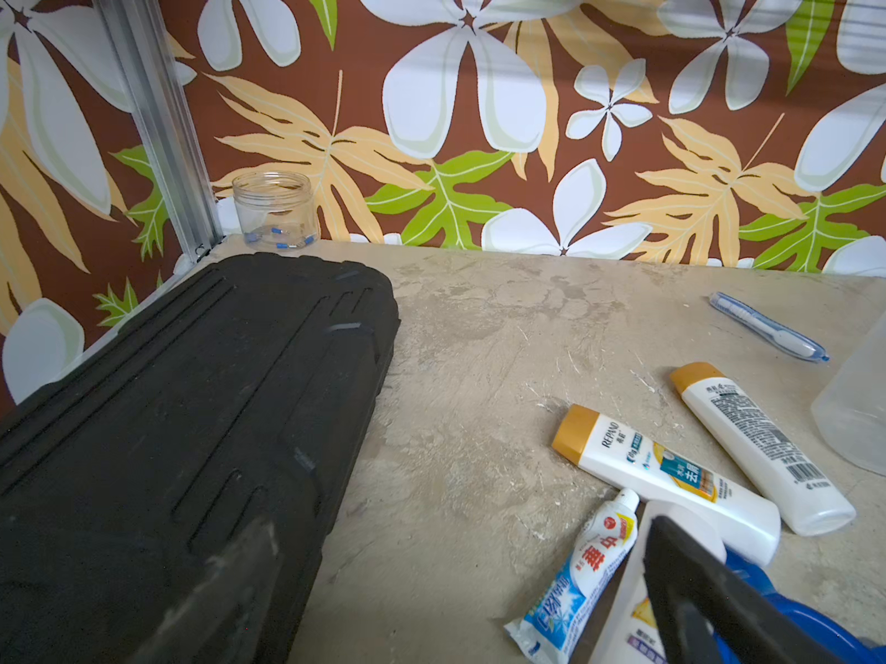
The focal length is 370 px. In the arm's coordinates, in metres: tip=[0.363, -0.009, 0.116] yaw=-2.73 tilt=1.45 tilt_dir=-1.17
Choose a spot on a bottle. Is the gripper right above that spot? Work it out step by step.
Bottle: at (791, 480)
Going straight down, the gripper lands: below the picture
Gap right in the picture: about 0.199 m
Gap up in the picture: about 0.082 m
Picture right, in the arm's axes = (cos(yaw), sin(yaw)) = (cos(-2.73), sin(-2.73)) = (-0.916, -0.400)
Picture up, in the arm's axes = (-sin(yaw), cos(yaw)) = (0.400, -0.916)
Move = gap right * picture right + gap up * picture up = 0.199 * (-0.916, -0.400) + 0.082 * (0.400, -0.916) = (-0.149, -0.155) m
Goal = tip + move = (0.363, -0.009) + (-0.149, -0.155) = (0.214, -0.164) m
Distance to move = sqrt((-0.149)^2 + (-0.155)^2) = 0.215 m
Lined up (within 0.02 m)? 0.215 >= 0.02, so no
